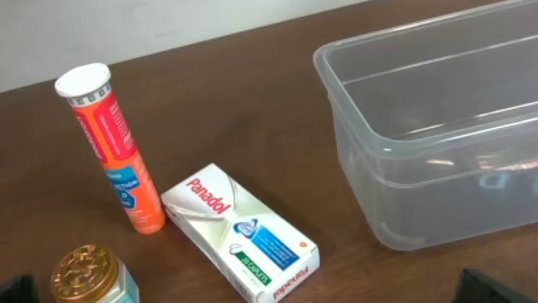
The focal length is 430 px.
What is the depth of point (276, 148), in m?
0.388
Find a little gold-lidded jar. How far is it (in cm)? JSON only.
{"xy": [94, 286], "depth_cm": 24.3}
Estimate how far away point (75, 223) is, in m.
0.356
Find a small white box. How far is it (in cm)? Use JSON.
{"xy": [263, 254], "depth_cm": 26.7}
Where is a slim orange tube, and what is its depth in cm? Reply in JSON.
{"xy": [82, 85], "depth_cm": 25.5}
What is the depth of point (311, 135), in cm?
39.2
